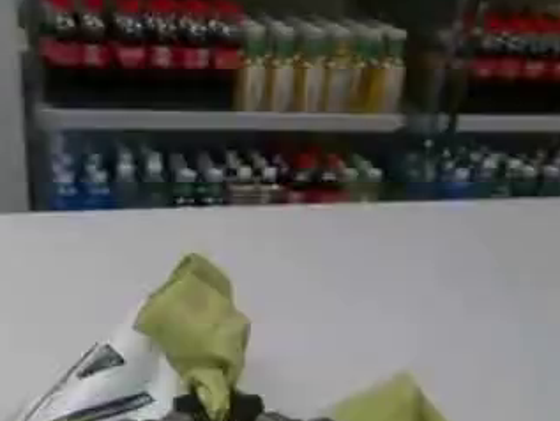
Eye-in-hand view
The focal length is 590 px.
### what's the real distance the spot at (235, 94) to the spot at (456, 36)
0.50 m

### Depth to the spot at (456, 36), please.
1.40 m

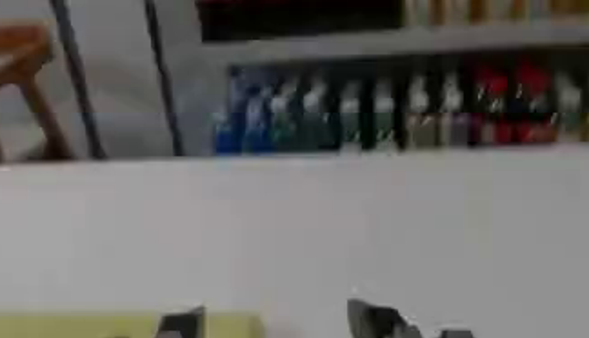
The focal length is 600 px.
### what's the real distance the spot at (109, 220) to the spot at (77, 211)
0.04 m

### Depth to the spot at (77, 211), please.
0.51 m

